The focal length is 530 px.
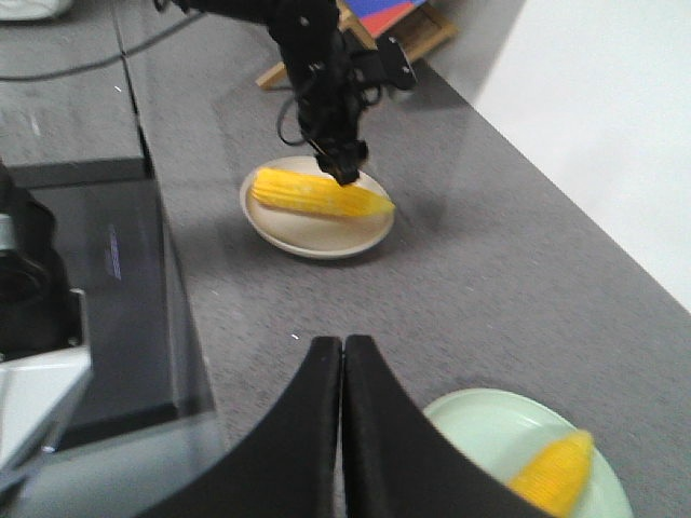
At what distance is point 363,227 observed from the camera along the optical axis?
2.236ft

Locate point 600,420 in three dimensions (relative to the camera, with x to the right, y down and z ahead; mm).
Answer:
(258, 179, 543)

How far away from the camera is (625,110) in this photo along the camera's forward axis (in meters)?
0.725

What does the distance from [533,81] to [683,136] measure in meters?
0.269

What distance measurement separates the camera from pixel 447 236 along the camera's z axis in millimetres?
717

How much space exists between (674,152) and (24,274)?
0.732m

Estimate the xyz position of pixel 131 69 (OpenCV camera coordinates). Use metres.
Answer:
(-0.353, -0.287, 0.886)

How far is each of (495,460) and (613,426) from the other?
146mm

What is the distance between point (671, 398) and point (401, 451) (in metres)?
0.628

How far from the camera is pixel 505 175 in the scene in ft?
2.797

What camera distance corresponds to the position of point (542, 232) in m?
0.759

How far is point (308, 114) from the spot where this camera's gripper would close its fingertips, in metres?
0.422

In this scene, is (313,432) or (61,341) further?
(61,341)

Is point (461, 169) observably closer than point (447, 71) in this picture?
Yes

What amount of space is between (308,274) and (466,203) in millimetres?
288

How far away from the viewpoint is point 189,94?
0.863m

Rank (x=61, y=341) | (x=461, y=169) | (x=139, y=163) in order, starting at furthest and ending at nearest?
(x=461, y=169), (x=139, y=163), (x=61, y=341)

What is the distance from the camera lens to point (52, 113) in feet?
2.504

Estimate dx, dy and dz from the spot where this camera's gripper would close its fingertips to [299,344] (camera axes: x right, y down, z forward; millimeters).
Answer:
(-47, 74, 426)

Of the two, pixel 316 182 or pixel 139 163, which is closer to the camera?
pixel 316 182

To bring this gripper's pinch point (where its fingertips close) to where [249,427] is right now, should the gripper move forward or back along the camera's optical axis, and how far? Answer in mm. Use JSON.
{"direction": "forward", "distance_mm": 354}

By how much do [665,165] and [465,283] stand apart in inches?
11.86

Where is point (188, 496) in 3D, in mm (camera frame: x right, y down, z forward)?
(-18, 29, 61)

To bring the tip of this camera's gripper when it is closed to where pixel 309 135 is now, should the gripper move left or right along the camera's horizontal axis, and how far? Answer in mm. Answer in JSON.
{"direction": "left", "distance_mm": 36}

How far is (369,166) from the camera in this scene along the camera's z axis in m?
0.803

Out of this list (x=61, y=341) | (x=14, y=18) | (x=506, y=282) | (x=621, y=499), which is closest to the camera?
(x=621, y=499)

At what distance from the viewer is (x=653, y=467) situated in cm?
51.4
